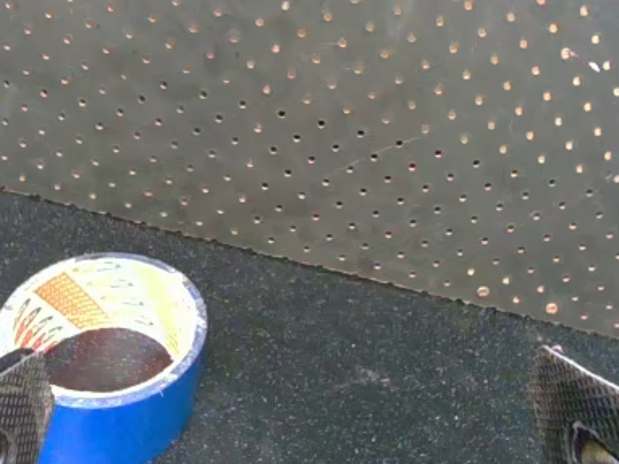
Before grasping the blue tape roll near (117,429), should you move the gripper right?

no

How far forward of the tool tip is the blue tape roll near (117,429), along the tool axis (centimetres)?

6.4cm

how far in front of the tool tip is the pegboard near (464,105), along the approach
In centimetres, please.

24.3cm

What vertical correction in the tool frame aligns the tool tip with the blue tape roll near (117,429) (centimetres)?

down 10.6cm

how much left or right till im lined up with the pegboard near (464,105)
In centimetres, please.

right 10.3cm

